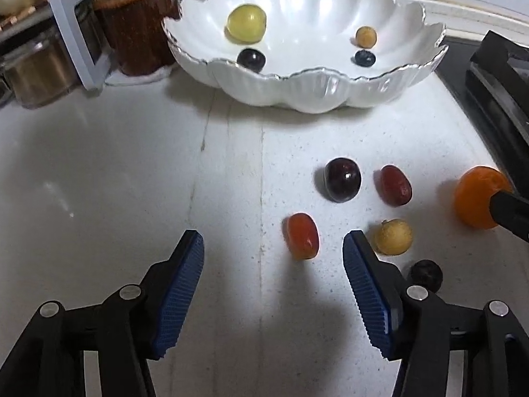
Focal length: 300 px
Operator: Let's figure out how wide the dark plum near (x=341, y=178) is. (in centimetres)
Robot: Around 2.5 centimetres across.
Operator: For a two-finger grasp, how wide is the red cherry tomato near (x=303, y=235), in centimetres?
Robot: Around 1.9 centimetres, I'd say.
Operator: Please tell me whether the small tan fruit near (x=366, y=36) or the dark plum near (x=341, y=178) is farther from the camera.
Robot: That would be the small tan fruit.
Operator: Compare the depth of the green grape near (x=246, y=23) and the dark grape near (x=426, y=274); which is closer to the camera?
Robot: The dark grape is closest.
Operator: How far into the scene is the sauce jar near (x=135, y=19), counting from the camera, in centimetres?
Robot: Approximately 25.8 centimetres.
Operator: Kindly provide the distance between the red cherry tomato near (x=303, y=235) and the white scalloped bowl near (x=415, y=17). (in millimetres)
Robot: Roughly 278 millimetres in a straight line.
